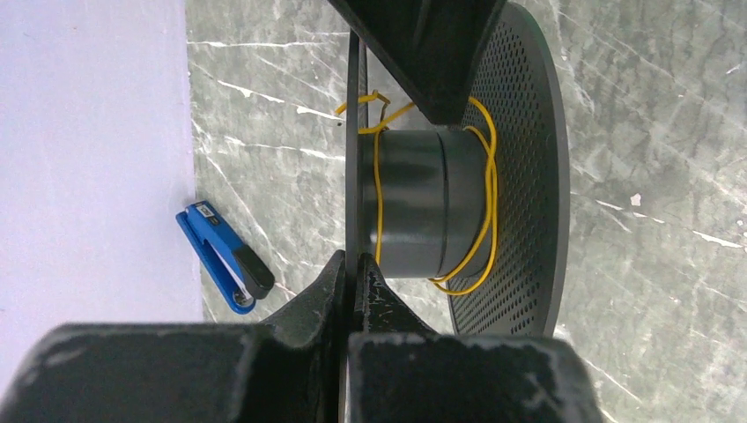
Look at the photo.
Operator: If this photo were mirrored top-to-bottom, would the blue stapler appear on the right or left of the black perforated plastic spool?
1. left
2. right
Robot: 1
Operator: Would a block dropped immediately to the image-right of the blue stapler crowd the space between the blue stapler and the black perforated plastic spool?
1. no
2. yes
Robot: 2
